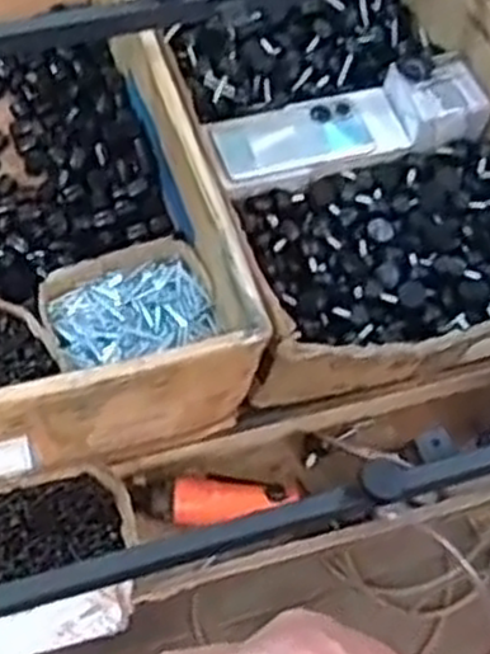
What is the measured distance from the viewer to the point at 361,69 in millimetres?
1105

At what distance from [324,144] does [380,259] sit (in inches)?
5.89

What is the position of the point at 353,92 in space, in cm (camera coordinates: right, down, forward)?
(11.7, -25.7, 109.8)

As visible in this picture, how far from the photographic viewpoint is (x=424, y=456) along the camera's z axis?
0.735 meters

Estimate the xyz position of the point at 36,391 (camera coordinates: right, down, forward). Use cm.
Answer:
(-15.8, 4.9, 73.1)

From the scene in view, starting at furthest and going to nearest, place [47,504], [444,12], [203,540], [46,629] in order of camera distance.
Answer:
1. [444,12]
2. [47,504]
3. [46,629]
4. [203,540]

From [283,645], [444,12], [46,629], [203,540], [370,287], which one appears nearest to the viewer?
[283,645]

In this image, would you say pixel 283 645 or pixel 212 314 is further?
pixel 212 314

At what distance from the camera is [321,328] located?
924 mm

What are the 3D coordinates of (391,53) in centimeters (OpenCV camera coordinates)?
(15.8, -29.7, 109.6)

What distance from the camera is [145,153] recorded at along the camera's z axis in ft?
3.294

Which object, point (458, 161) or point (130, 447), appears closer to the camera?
point (130, 447)

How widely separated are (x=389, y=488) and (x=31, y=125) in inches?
23.47

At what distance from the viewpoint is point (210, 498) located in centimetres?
90.8

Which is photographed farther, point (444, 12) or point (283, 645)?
point (444, 12)

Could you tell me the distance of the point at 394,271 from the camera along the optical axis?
0.973m

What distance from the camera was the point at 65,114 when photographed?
3.421ft

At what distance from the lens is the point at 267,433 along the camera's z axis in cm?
95.7

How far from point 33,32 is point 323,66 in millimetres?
327

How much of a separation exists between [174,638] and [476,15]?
947mm

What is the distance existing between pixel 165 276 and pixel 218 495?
211 millimetres

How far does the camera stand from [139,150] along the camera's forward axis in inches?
39.60

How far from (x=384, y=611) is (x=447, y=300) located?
2.430 feet
